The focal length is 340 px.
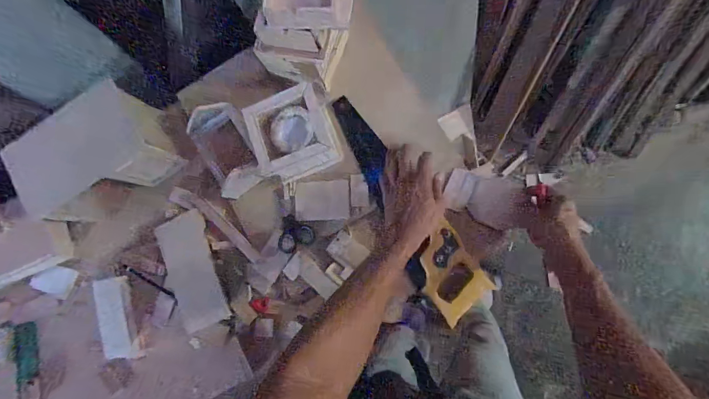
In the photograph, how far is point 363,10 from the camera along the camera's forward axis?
581 mm

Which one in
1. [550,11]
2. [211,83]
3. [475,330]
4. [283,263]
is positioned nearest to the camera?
[475,330]

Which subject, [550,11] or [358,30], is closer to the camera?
[358,30]

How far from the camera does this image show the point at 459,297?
0.53m

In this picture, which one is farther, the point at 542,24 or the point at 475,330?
the point at 542,24

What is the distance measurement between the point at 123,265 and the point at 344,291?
38.5cm

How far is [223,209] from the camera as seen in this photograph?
1.961 feet

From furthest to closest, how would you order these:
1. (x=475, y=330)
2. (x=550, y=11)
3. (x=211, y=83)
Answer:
(x=550, y=11) → (x=211, y=83) → (x=475, y=330)

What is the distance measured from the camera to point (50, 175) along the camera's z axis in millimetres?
578

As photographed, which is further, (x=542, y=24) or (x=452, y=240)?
(x=542, y=24)

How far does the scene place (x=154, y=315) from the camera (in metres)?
0.61

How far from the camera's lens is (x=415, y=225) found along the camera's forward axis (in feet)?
1.81

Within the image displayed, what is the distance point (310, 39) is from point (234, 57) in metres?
0.24

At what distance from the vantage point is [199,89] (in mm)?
634

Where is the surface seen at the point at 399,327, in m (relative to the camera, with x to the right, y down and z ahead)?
(0.070, 0.196, 0.524)

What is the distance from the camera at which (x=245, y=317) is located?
58.1 centimetres

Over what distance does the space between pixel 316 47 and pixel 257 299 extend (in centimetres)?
41.8

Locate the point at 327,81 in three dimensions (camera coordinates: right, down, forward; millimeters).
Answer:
(-48, -204, 593)

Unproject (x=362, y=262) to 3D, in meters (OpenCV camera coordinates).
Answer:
(0.014, 0.103, 0.558)

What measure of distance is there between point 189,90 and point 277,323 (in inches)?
17.33

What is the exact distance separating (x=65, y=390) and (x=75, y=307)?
0.15 m

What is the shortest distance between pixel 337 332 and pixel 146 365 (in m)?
0.37

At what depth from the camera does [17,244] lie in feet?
2.03
